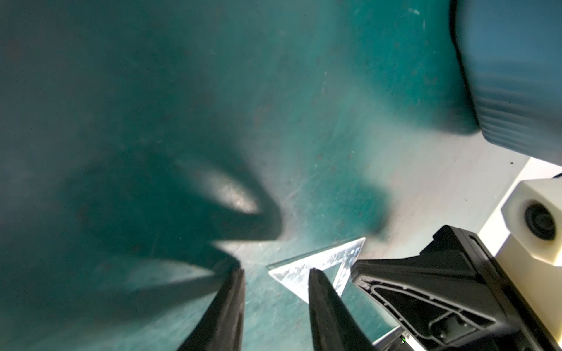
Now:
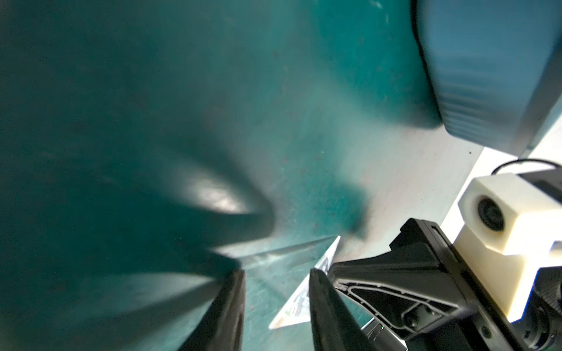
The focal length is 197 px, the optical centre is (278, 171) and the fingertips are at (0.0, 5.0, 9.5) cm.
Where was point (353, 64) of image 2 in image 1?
[388, 68]
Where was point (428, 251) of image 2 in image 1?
[463, 260]
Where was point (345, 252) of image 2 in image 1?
[368, 254]
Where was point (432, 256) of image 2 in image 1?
[468, 265]
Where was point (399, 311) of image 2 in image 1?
[427, 320]
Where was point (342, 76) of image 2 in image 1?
[376, 80]
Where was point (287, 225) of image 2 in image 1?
[315, 219]
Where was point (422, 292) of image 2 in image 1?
[454, 300]
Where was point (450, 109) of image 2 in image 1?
[489, 115]
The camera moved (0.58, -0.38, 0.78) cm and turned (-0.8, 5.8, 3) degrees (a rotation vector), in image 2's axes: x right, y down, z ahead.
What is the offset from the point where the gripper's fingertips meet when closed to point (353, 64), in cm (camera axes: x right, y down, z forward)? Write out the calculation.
Same point in image 1: (388, 68)
Lens distortion: small
With the camera's turn undone = (388, 68) rotated by (0.8, -5.8, -3) degrees = (359, 65)
Shift in x = 359 - 353 = 6 px, too small to triangulate
Depth by eye ≈ 8.9 cm
Right of the camera ≈ 3.4 cm
Down from the camera ≈ -4.5 cm
Offset = (right, down, depth) - fingertips = (3.4, -4.5, 8.9) - (0.0, 5.0, 9.5) = (3.4, -9.5, -0.6) cm
Between the fingers? no
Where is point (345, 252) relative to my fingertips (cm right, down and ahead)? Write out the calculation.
Same point in image 1: (368, 254)
Lens distortion: small
With the camera's turn undone = (368, 254) rotated by (0.8, -5.8, -3) degrees = (348, 243)
Shift in y = 243 - 252 = -9 px, too small to triangulate
Depth by eye ≈ 17.6 cm
Right of the camera ≈ 6.0 cm
Down from the camera ≈ 6.9 cm
Offset = (right, down, depth) - fingertips = (6.0, 6.9, 17.6) - (0.0, 5.0, 9.5) = (6.0, 1.9, 8.1) cm
Between the fingers? no
